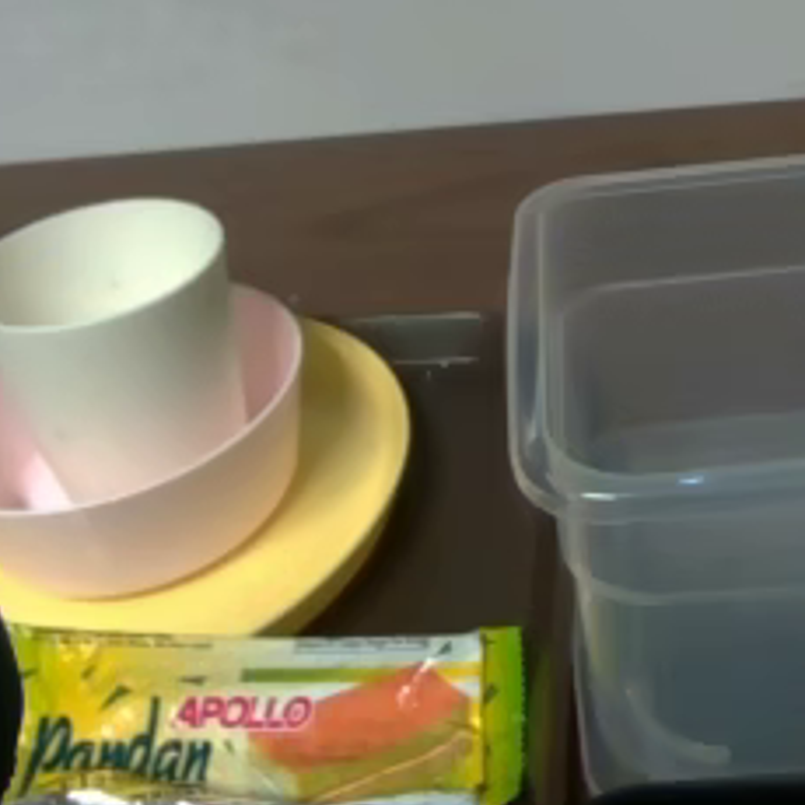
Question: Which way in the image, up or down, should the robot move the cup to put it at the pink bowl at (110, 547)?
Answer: down

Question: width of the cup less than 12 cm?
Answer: yes

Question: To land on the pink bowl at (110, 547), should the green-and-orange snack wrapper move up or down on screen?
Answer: up

